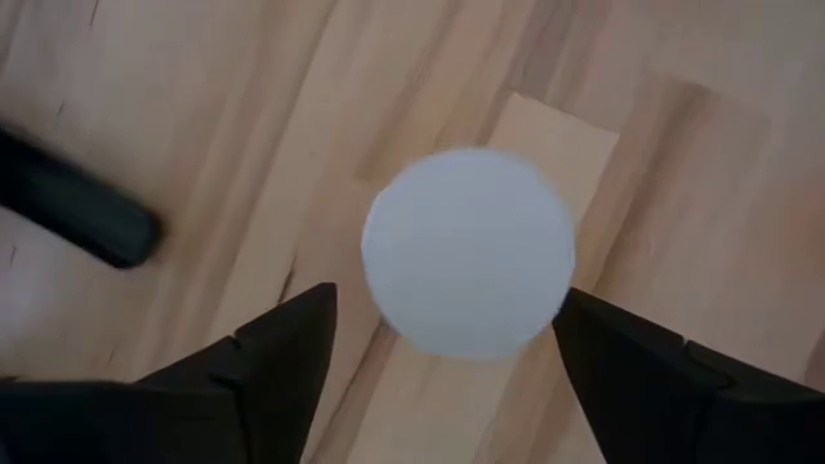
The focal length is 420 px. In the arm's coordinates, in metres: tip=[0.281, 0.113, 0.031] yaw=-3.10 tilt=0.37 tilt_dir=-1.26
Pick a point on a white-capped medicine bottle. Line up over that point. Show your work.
White-capped medicine bottle: pixel (469, 251)
Where the gripper would land: (454, 309)
Gap right in the picture ≈ 0.003 m
Gap up in the picture ≈ 0.017 m
Picture right, in the arm's axes = (cos(yaw), sin(yaw)) = (cos(-3.10), sin(-3.10)) = (-0.999, -0.042)
Picture up, in the arm's axes = (-sin(yaw), cos(yaw)) = (0.042, -0.999)
Move = gap right * picture right + gap up * picture up = 0.003 * (-0.999, -0.042) + 0.017 * (0.042, -0.999) = (-0.002, -0.017) m
New position = tip + move = (0.281, 0.113) + (-0.002, -0.017) = (0.279, 0.096) m
Length of the move = sqrt((-0.002)^2 + (-0.017)^2) = 0.017 m
Lined up before the move (within 0.02 m)? 0.017 < 0.02, so yes
